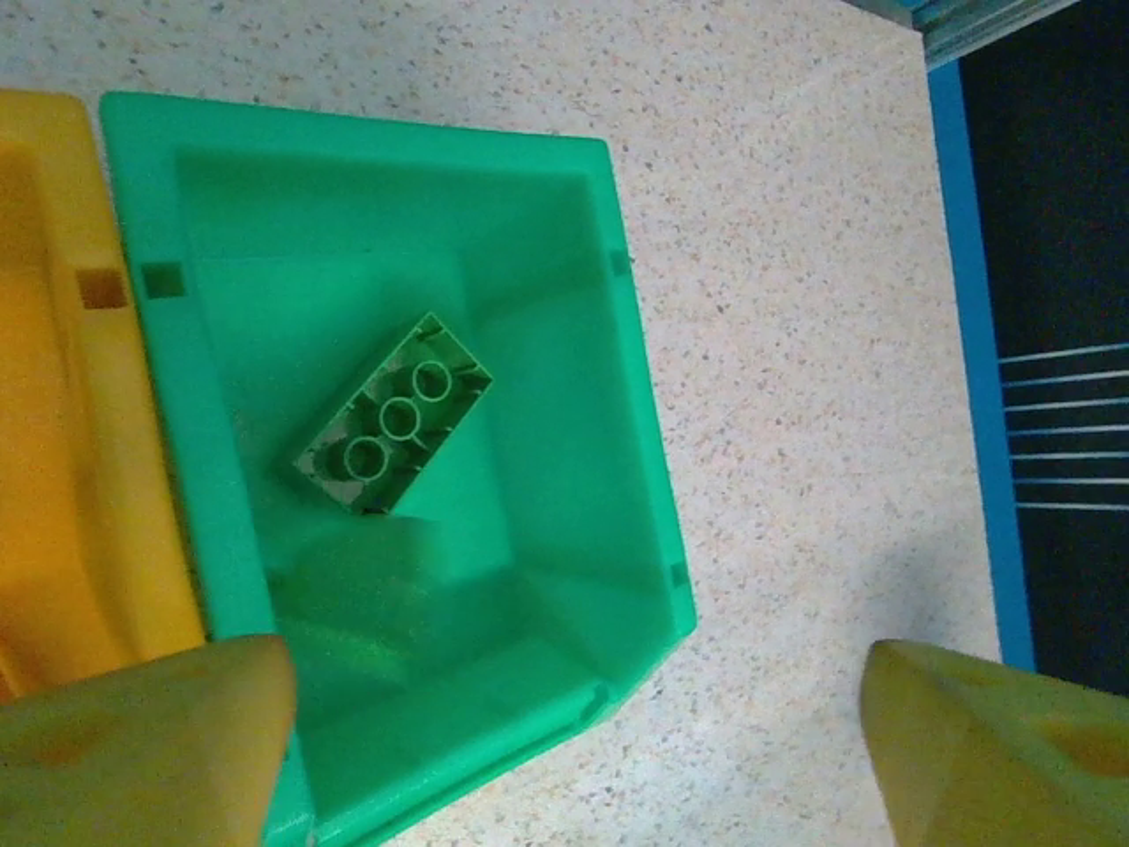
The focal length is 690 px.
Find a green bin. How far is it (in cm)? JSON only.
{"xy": [644, 442], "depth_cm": 19.1}
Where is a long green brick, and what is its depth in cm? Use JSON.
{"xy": [396, 417], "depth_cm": 21.1}
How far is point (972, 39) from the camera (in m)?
0.49
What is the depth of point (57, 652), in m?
0.17
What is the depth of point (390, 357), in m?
0.20
